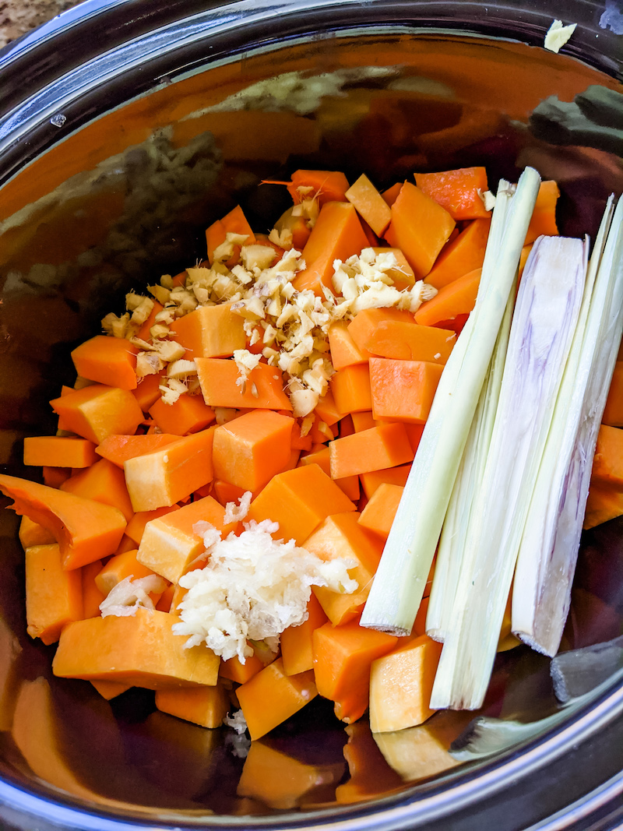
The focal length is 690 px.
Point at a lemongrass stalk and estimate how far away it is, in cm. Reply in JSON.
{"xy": [510, 463], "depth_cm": 21.6}
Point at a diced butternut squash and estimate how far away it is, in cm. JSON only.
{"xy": [134, 653], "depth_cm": 21.2}
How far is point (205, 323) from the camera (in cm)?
24.8
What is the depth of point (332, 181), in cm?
26.3
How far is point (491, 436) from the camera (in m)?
0.22
